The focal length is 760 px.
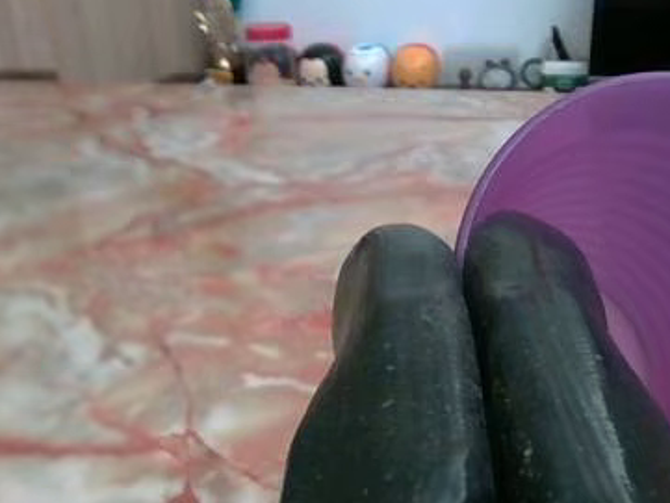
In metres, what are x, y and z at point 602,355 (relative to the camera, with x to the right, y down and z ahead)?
(0.024, 0.010, 0.068)

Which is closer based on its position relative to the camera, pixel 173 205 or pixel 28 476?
pixel 28 476

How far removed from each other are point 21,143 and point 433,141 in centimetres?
42.7

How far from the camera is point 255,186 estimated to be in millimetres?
645

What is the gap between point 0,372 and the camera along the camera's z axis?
0.402 meters

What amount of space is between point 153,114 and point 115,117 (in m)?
0.041

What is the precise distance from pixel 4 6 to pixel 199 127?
542 millimetres

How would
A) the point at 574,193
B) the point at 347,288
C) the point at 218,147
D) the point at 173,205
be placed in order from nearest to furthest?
the point at 347,288 → the point at 574,193 → the point at 173,205 → the point at 218,147

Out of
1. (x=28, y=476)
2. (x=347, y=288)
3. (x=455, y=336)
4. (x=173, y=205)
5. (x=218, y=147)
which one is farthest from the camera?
(x=218, y=147)

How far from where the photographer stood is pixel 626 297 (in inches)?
6.08

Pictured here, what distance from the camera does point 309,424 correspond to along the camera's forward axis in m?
0.067

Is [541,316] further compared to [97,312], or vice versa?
[97,312]

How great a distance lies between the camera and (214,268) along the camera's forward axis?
500mm

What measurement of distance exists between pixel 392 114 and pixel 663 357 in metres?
0.731

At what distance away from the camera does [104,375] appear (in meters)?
0.391

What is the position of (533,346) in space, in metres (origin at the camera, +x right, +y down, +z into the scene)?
(0.018, 0.009, 0.069)

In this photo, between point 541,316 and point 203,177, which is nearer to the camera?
point 541,316

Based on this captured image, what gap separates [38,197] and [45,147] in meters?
0.159

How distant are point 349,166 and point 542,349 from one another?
620 mm

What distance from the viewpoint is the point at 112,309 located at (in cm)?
45.6

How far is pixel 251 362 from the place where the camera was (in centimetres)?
39.3

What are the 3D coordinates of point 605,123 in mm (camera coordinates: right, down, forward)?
(46, -22, 125)

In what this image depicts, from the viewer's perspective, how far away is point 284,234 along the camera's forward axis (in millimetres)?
547
